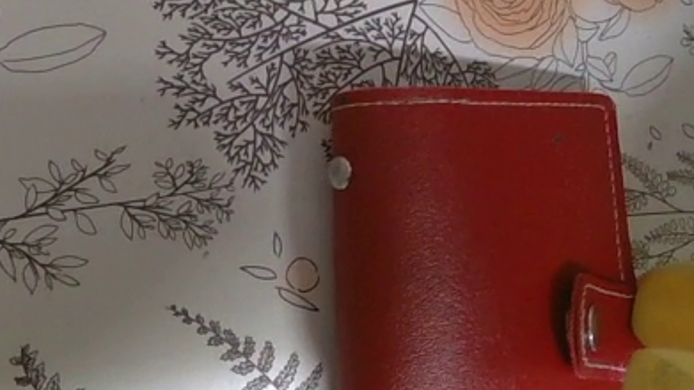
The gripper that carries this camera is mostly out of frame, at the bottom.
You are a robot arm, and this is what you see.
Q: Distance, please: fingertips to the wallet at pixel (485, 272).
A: About 6.3 cm.
